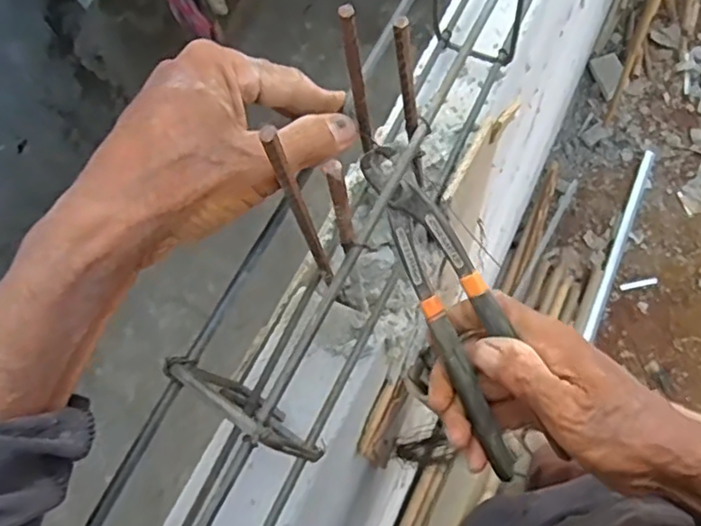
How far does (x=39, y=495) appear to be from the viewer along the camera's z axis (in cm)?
25.5

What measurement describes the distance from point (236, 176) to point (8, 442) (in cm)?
13.2

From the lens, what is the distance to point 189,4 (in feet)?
7.983

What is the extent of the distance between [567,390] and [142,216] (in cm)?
23.3

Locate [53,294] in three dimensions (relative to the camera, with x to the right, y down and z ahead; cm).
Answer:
(-11.1, 1.1, 25.5)

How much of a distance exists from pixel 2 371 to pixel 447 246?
0.743 feet

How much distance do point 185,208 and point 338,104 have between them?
12.0cm

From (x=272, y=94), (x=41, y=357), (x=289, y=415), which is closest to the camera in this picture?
(x=41, y=357)

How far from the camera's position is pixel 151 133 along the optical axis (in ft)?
0.923

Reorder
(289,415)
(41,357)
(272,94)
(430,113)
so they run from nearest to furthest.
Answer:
(41,357)
(272,94)
(430,113)
(289,415)

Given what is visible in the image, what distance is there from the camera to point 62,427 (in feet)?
0.894

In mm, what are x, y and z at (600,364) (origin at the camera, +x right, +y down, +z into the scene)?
(141, 57, 337)

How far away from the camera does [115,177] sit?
0.900ft

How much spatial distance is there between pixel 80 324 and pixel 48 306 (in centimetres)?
2.1

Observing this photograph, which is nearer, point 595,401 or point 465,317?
point 595,401

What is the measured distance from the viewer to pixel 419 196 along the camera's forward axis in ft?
1.214

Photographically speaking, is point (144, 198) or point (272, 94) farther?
point (272, 94)

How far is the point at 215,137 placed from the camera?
28.6cm

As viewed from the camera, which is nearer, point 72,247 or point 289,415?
point 72,247

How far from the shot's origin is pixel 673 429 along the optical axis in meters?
0.326

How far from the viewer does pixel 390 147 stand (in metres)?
0.369

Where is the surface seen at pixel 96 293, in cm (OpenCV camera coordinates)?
(-10.2, 1.2, 27.3)

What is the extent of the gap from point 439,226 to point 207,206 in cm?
14.2
